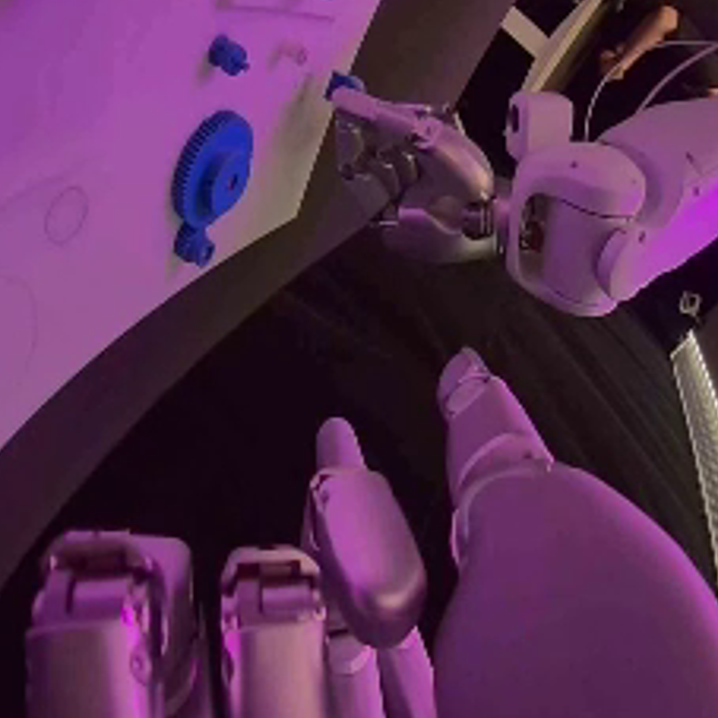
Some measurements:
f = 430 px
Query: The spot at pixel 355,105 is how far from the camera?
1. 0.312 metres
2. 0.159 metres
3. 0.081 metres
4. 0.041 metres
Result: 1.
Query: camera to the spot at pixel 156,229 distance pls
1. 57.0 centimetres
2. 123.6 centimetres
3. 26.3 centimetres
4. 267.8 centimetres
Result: 3.
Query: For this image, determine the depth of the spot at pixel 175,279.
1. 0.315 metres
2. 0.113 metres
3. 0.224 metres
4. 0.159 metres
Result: 1.
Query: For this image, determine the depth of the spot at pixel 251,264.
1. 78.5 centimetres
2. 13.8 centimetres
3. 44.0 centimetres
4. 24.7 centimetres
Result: 3.
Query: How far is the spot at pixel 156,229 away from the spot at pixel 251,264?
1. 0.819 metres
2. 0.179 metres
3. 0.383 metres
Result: 2.
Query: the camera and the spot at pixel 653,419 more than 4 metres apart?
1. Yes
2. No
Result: 2.
